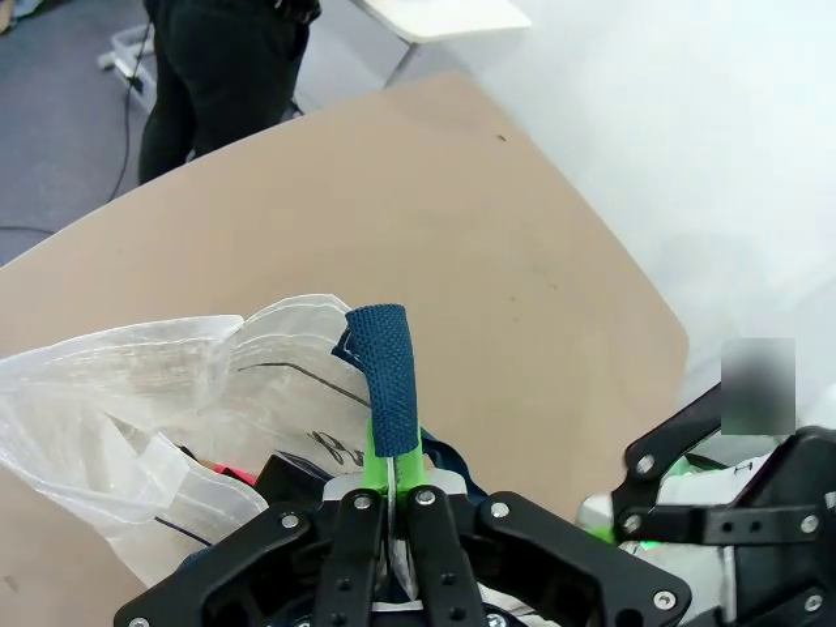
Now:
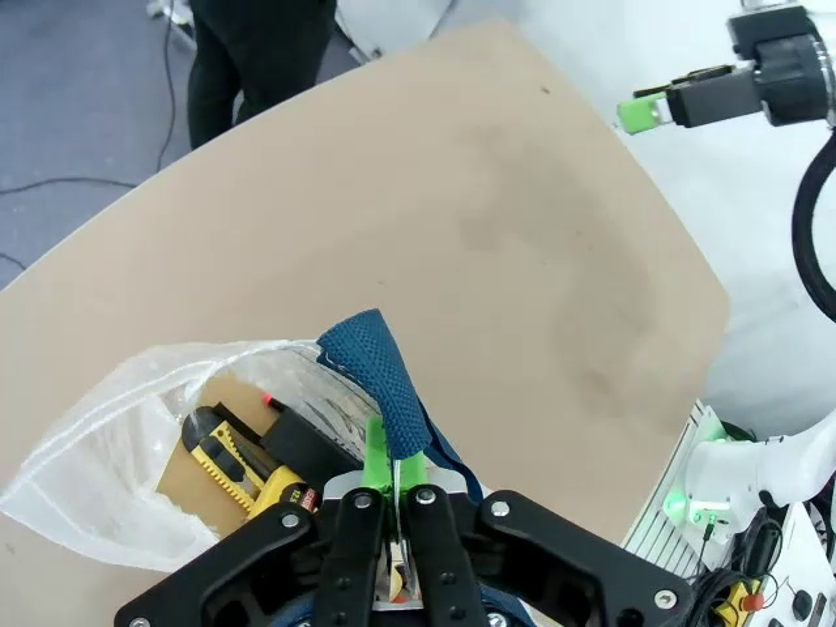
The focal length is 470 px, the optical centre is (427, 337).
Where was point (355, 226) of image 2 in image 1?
[329, 257]
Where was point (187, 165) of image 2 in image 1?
[158, 186]
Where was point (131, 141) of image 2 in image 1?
[78, 193]
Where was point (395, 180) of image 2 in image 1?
[365, 215]
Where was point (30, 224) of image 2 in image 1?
out of view
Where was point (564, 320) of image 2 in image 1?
[537, 354]
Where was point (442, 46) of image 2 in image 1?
[404, 91]
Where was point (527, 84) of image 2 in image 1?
[484, 131]
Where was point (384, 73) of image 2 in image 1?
[352, 113]
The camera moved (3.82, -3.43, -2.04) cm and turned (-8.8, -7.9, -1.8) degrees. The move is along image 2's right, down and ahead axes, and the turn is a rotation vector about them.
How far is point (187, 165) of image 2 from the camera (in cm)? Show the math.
Match in image 1: (158, 186)
Lens distortion: too large to triangulate
Estimated depth ~ 37.7 cm
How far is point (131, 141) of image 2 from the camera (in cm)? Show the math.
Match in image 1: (78, 193)
Lens distortion: too large to triangulate
Estimated depth ~ 122.5 cm
